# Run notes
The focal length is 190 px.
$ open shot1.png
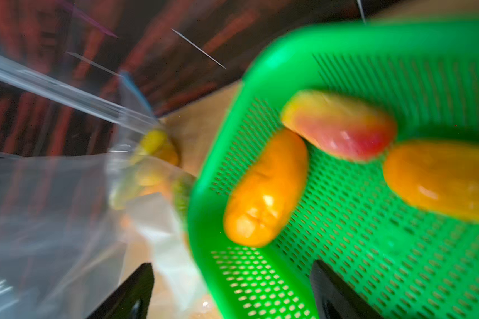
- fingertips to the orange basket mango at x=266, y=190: 12.8 cm.
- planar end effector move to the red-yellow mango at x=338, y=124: 10.7 cm right / 4.0 cm up.
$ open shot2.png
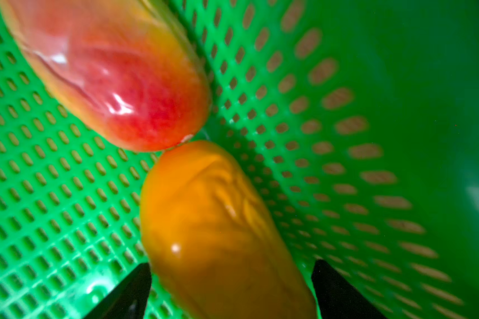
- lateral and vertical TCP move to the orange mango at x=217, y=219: 0.5 cm left / 3.1 cm up.
